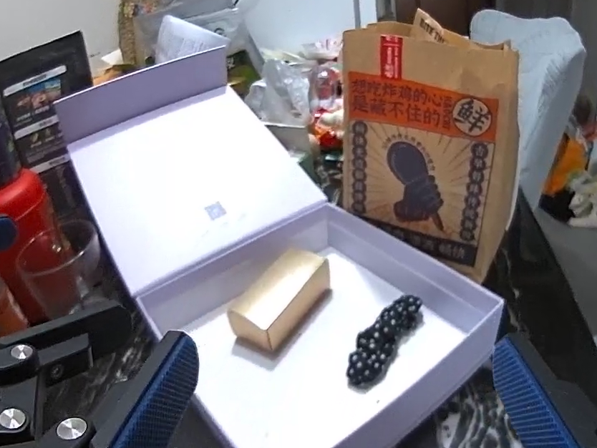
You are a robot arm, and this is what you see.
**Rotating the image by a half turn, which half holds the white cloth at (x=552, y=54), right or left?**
Left

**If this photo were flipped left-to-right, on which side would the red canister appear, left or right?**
Right

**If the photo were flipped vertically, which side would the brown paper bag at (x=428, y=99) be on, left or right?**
Right

